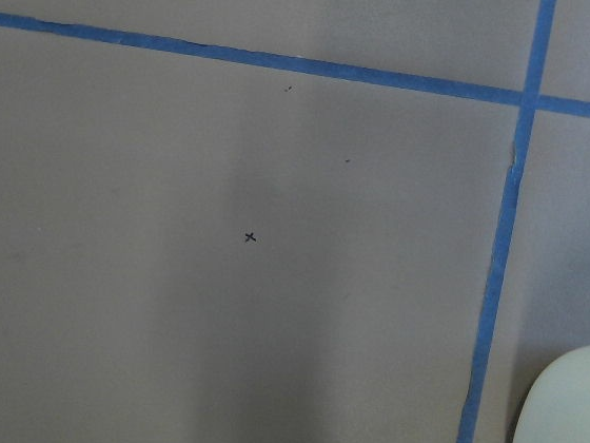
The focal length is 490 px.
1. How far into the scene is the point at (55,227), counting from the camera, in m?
0.351
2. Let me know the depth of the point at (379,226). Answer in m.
0.334
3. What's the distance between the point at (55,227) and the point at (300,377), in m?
0.207
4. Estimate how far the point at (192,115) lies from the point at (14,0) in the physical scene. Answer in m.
0.165
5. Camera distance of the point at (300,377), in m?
0.336
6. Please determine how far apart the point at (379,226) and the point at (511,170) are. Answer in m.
0.094
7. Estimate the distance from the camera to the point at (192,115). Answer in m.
0.345
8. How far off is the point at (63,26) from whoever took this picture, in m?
0.354
